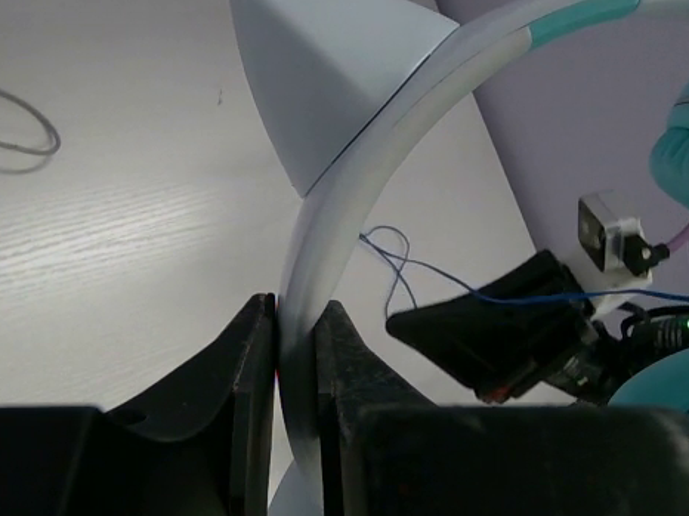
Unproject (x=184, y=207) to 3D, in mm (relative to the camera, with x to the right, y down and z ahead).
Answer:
(-152, -47, 539)

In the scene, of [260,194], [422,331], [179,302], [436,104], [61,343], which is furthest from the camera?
[260,194]

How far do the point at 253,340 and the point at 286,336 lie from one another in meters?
0.015

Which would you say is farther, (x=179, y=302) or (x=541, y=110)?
(x=541, y=110)

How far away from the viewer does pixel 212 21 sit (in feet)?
2.024

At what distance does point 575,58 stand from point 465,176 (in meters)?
0.215

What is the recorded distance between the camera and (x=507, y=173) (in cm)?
90.7

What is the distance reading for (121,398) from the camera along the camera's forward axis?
460 mm

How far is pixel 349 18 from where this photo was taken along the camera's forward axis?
4.64 inches

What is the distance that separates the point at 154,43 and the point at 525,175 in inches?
22.53

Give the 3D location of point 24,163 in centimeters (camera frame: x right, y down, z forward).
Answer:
(-26.1, -7.7, 45.7)

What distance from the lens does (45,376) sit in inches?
16.87

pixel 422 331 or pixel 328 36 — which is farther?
pixel 422 331

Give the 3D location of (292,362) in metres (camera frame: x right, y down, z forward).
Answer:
(-0.011, 0.022, 0.124)

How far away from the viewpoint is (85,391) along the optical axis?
444mm

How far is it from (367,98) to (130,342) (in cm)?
41.9

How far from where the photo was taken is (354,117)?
0.376ft

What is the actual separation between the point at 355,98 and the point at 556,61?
79.4 centimetres

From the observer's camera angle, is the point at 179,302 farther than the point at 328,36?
Yes

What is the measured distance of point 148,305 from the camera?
493mm

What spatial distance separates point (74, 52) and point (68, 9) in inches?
1.76

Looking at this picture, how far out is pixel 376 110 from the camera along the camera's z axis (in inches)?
4.46

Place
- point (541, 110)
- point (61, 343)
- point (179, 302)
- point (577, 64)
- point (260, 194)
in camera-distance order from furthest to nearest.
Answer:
point (541, 110) → point (577, 64) → point (260, 194) → point (179, 302) → point (61, 343)
